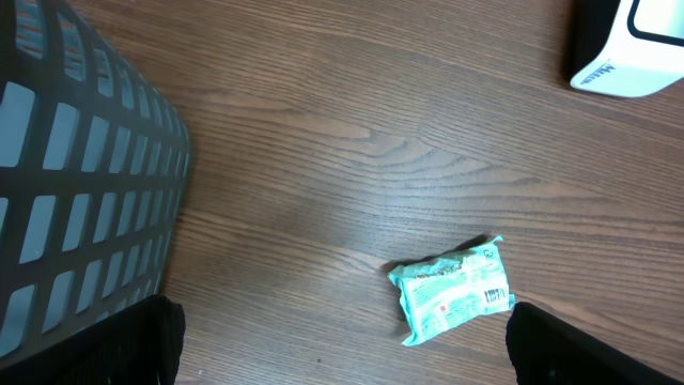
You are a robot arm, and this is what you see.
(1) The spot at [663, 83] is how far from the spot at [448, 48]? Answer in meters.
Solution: 0.204 m
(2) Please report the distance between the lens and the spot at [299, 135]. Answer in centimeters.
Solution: 35.0 cm
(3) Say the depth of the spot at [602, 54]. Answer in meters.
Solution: 0.308 m
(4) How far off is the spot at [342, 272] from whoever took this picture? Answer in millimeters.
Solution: 352 mm
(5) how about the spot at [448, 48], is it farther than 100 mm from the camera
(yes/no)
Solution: yes
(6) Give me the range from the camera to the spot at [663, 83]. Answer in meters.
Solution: 0.328 m
